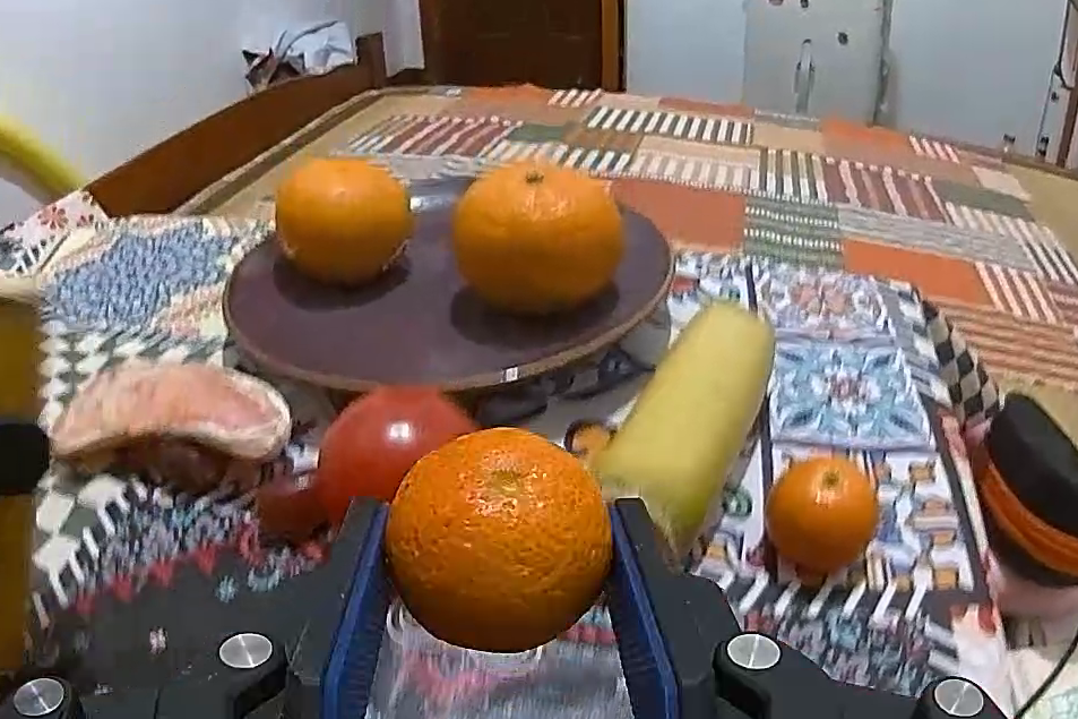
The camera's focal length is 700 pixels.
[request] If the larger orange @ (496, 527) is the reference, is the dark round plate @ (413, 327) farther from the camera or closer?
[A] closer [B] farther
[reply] [B] farther
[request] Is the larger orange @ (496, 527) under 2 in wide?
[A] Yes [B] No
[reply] [A] Yes
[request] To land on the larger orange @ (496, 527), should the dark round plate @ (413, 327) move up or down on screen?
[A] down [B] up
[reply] [A] down
